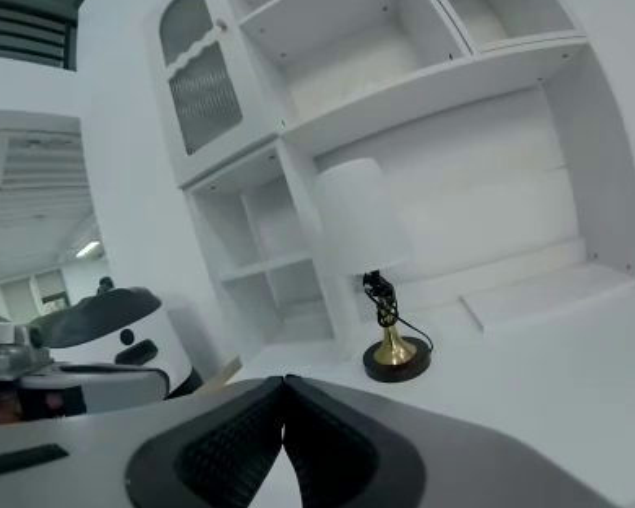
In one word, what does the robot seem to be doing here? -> Reaching
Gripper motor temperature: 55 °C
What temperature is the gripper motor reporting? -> 55 °C
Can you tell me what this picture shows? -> A gripper points toward a white desk with built-in shelves, where a small object with a white shade and a brass-coloured base stands, with some equipment off to the left.
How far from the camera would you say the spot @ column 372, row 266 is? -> 14.8 inches.
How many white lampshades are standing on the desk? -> Just one
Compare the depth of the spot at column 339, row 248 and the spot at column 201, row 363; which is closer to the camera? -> The spot at column 339, row 248.
